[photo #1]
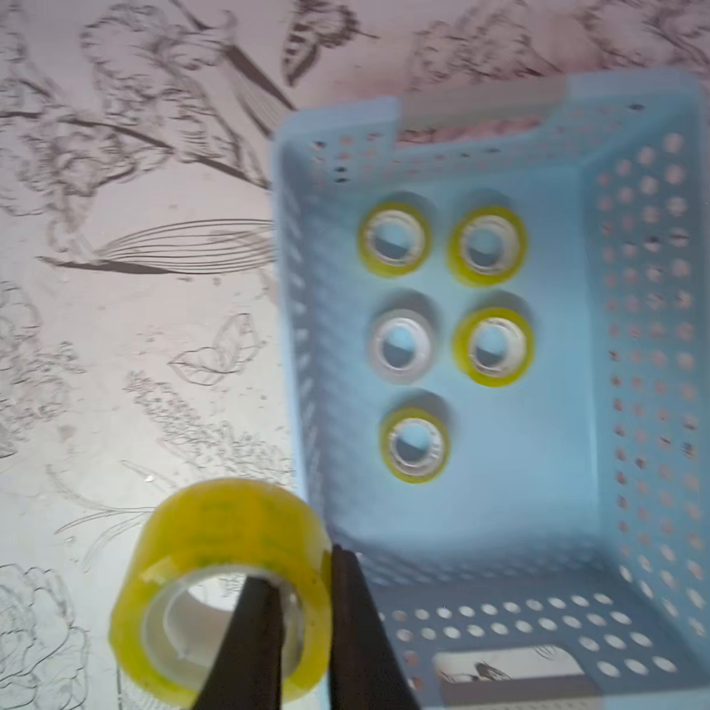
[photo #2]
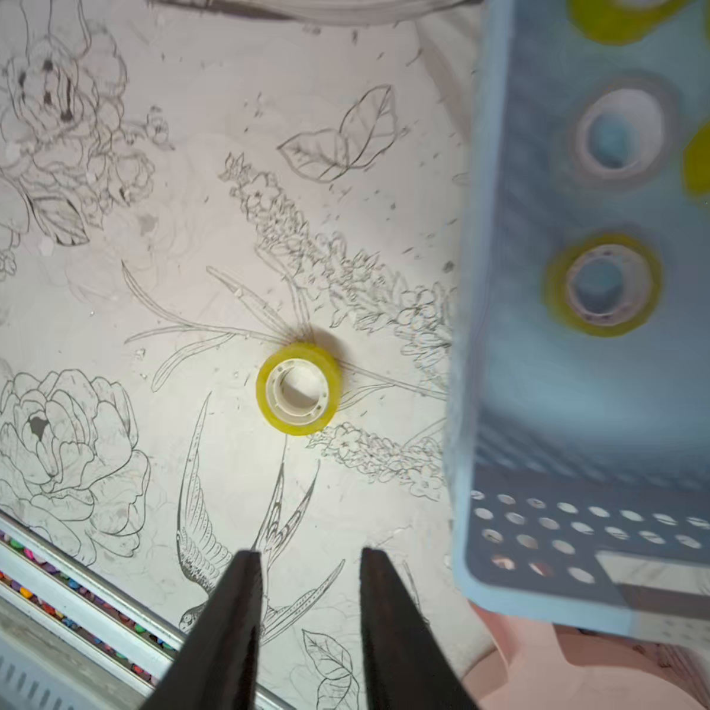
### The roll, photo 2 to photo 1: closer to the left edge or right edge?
right edge

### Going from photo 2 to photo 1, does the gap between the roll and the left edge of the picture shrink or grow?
grow

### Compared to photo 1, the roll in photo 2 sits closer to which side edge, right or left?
left

